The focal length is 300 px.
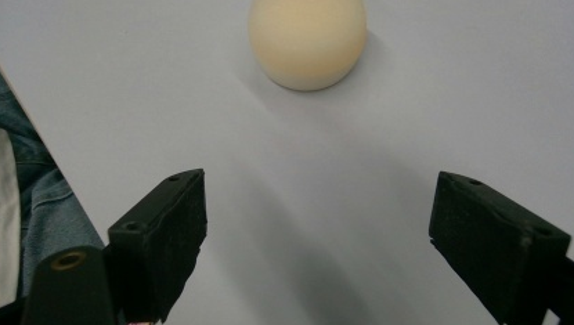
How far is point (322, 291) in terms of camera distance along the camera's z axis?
0.136 meters

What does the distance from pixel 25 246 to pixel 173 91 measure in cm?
20.2

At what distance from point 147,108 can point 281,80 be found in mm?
82

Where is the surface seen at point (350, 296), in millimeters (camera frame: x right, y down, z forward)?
(28, 60, 134)

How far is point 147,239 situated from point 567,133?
20.0 centimetres

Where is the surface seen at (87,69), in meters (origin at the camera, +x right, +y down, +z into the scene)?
(-0.129, -0.060, 0.194)

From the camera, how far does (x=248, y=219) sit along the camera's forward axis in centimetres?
15.0

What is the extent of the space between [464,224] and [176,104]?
15.9 cm

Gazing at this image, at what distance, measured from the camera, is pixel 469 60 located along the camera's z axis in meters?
0.175

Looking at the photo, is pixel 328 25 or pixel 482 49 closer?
pixel 328 25

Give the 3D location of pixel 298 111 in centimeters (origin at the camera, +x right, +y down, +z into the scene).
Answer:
(0.6, -2.9, 17.0)

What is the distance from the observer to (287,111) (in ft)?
0.560

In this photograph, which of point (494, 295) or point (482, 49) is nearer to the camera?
point (494, 295)

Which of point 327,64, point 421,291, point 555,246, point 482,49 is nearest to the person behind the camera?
point 555,246

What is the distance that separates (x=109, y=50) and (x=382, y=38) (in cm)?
17.7

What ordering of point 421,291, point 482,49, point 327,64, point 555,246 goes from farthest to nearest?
point 482,49 → point 327,64 → point 421,291 → point 555,246

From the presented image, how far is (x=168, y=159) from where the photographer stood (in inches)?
6.53

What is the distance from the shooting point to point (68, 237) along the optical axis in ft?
0.831

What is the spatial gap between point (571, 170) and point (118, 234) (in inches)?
7.68

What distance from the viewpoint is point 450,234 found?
0.086 meters

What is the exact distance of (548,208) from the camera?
0.141 metres

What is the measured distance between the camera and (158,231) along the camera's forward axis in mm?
66

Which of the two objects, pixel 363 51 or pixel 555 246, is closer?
pixel 555 246
